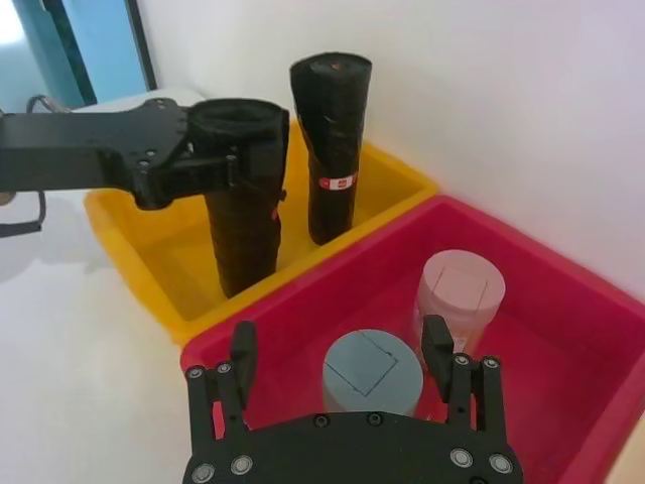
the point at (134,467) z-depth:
24.4 cm.
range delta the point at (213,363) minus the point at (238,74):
-29.5 cm.
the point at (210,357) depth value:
21.9 cm.
